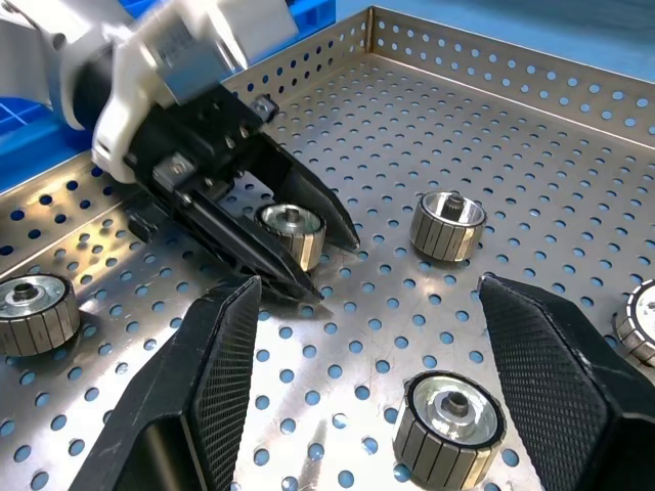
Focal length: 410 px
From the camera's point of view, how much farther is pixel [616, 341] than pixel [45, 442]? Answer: 0.029 meters
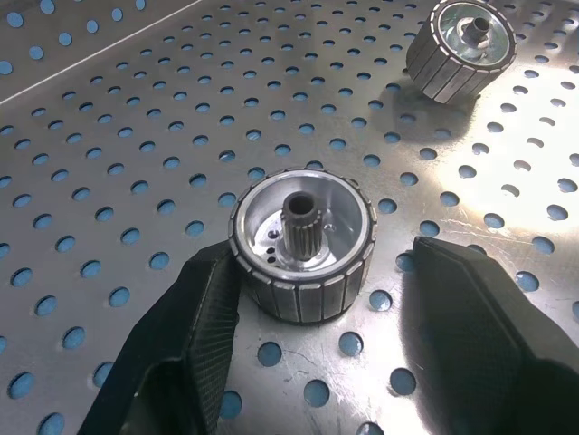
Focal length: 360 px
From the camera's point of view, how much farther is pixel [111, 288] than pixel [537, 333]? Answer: 0.045 meters
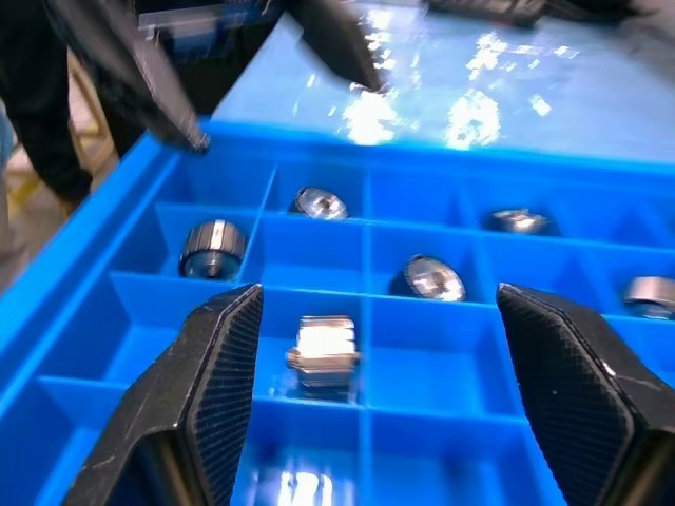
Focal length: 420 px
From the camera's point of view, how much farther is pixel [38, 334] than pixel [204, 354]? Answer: 0.066 meters
